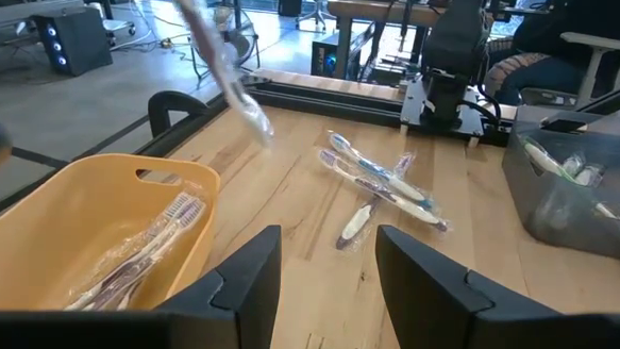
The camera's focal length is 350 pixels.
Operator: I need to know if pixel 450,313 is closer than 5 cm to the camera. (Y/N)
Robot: N
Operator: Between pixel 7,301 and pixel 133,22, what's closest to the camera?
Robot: pixel 7,301
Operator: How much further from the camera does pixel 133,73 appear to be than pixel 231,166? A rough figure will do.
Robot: 273 cm
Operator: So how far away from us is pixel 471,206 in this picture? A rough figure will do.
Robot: 41 cm
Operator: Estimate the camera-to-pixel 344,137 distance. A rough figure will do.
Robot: 54 cm
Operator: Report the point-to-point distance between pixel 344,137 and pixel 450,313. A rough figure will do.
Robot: 49 cm
